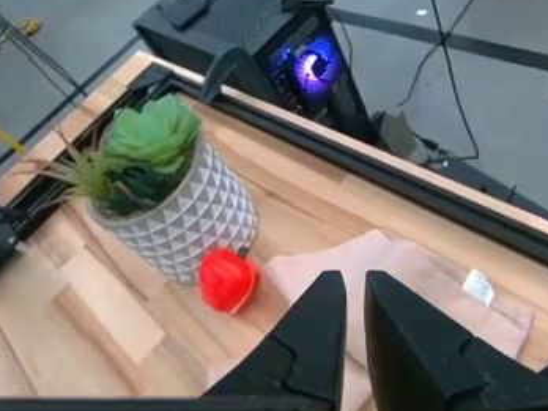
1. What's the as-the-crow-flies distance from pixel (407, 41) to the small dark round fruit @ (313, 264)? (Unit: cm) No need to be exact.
The camera can't see the small dark round fruit from here.
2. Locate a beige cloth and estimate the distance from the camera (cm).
(441, 288), 40 cm
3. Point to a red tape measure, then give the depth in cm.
I can't find the red tape measure in this picture.
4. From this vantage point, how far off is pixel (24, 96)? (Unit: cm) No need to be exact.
Roughly 314 cm
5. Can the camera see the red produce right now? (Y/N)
Y
